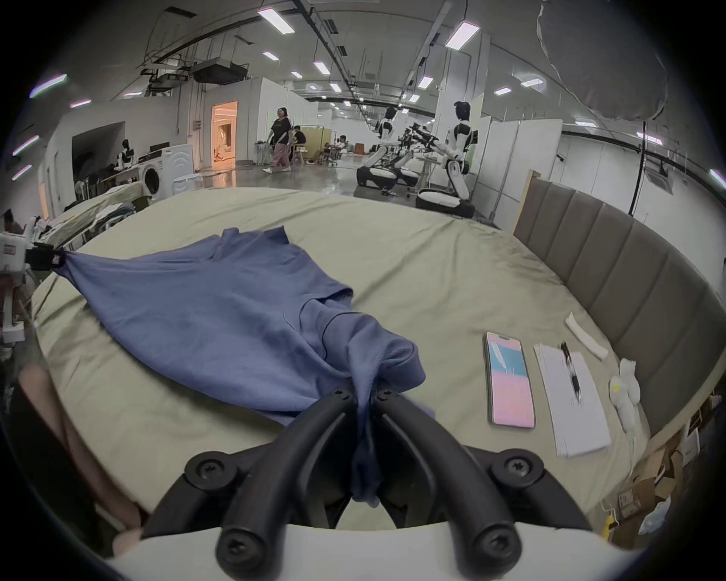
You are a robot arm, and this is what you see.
Operator: Identify whichever of pixel [491, 182] and pixel [465, 319] lies farther from the camera.
Robot: I'd go with pixel [491, 182].
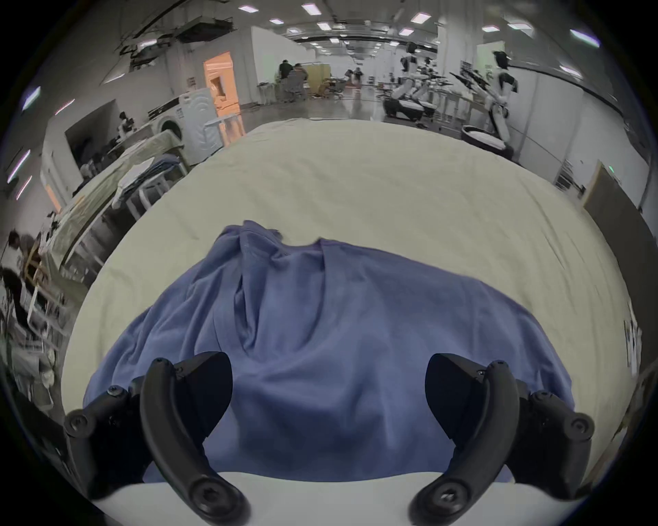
Operator: Identify whichever of pixel [359, 209] and pixel [287, 423] lies farther from the camera.
Robot: I'd go with pixel [359, 209].
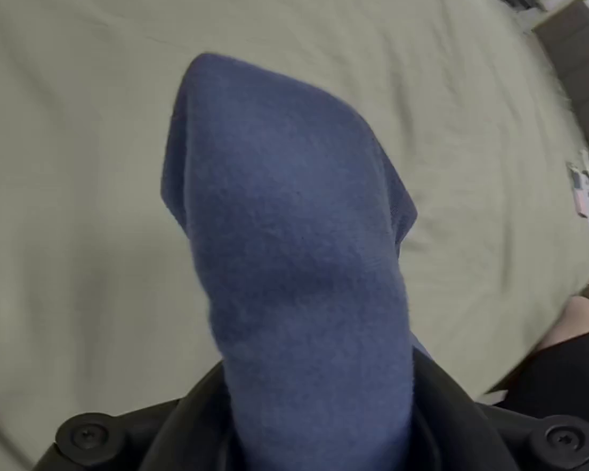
Operator: Identify whichever of pixel [81, 123] and pixel [488, 223] lies farther from the camera.
Robot: I'd go with pixel [488, 223].
